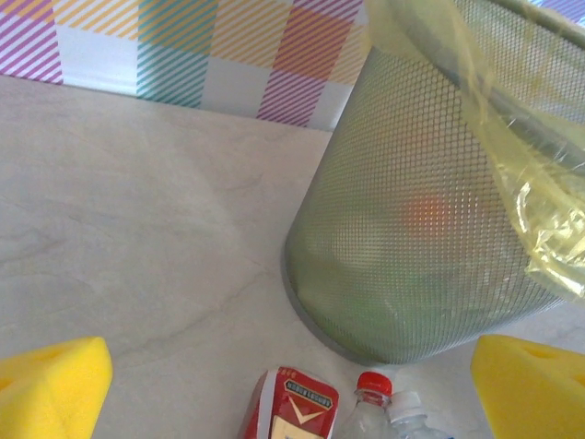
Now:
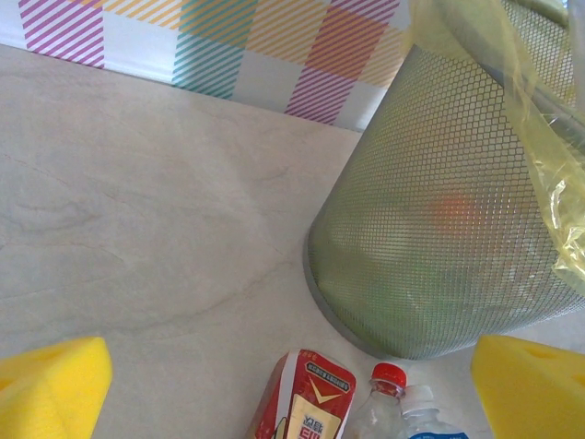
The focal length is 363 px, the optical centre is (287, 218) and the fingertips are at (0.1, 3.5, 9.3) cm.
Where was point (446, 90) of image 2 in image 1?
[405, 92]
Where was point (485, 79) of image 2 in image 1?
[441, 80]
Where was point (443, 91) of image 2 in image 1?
[403, 93]
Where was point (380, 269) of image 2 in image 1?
[356, 278]
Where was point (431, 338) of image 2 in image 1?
[414, 343]
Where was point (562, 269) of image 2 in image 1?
[535, 271]
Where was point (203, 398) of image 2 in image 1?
[182, 426]
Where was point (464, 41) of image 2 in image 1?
[418, 41]
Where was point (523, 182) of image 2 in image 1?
[488, 185]
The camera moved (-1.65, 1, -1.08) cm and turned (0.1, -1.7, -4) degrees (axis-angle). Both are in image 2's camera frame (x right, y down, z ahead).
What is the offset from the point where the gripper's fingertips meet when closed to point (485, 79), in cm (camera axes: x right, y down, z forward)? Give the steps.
Match in image 1: (441, 80)
Lens distortion: small
Corrected for the turn = (441, 80) rotated by (-0.1, 1.7, 4) degrees = (463, 90)
Parallax in x = 463 - 485 = -22 px
Pixels from centre = 463 - 287 = 176 px
Depth = (focal length × move right - pixels from centre × move ahead) / parallax = (363 × (-1.65) - 176 × (-1.08)) / (-22) = (-598.95 - (-190.08)) / (-22) = -408.87 / (-22) = 18.6 cm
Right of the camera = (x - centre x) × depth / focal length = (485 - 287) × 18.6 / 363 = 10.1 cm
Down from the camera = (y - centre y) × depth / focal length = (79 - 218) × 18.6 / 363 = -7.1 cm
From the fingertips = (right, down, depth) - fingertips = (10.1, -7.1, 18.6) - (0.1, 3.5, 9.3) = (10.0, -10.6, 9.3) cm
Is that point where the fingertips would close? no
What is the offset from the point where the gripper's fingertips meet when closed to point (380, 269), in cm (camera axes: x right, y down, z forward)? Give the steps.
Match in image 1: (356, 278)
Lens distortion: small
Corrected for the turn = (356, 278) rotated by (-0.1, 1.7, 4) degrees = (363, 284)
Parallax in x = 363 - 380 = -17 px
Pixels from centre = 363 - 287 = 76 px
Depth = (focal length × move right - pixels from centre × move ahead) / parallax = (363 × (-1.65) - 76 × (-1.08)) / (-17) = (-598.95 - (-82.08)) / (-17) = -516.87 / (-17) = 30.4 cm
Right of the camera = (x - centre x) × depth / focal length = (380 - 287) × 30.4 / 363 = 7.8 cm
Down from the camera = (y - centre y) × depth / focal length = (269 - 218) × 30.4 / 363 = 4.3 cm
From the fingertips = (right, down, depth) - fingertips = (7.8, 4.3, 30.4) - (0.1, 3.5, 9.3) = (7.7, 0.8, 21.1) cm
Is that point where the fingertips would close? no
